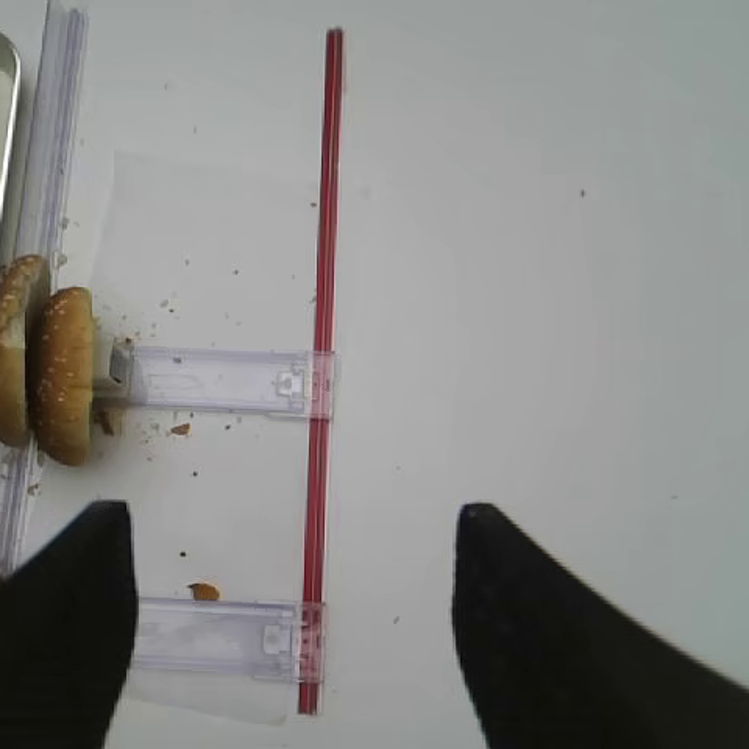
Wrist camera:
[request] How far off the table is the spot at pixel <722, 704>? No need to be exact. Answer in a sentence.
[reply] Its height is 354 mm.
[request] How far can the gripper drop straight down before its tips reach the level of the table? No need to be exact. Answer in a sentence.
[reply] The tips are 301 mm up.
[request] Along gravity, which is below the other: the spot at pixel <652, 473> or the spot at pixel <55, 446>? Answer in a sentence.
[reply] It's the spot at pixel <652, 473>.
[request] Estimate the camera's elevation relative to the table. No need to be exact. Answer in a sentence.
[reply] The camera is at 425 mm.
